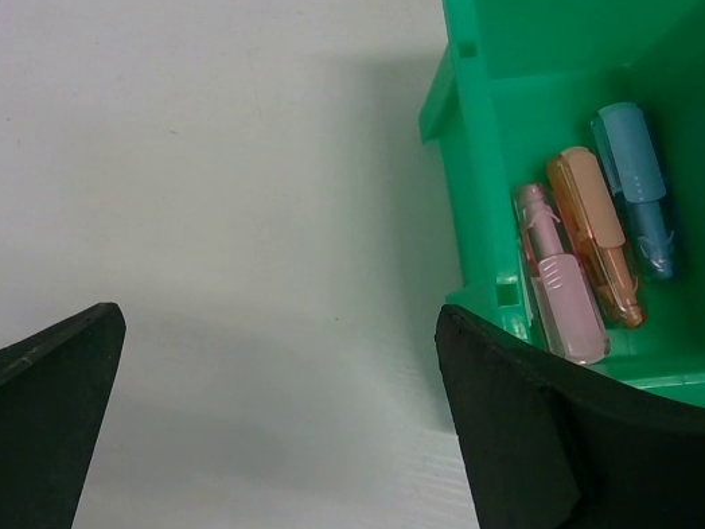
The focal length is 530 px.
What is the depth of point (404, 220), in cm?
25.6
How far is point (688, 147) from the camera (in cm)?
22.7
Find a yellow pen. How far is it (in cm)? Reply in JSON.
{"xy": [581, 195], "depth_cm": 23.5}
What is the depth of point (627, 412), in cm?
7.0
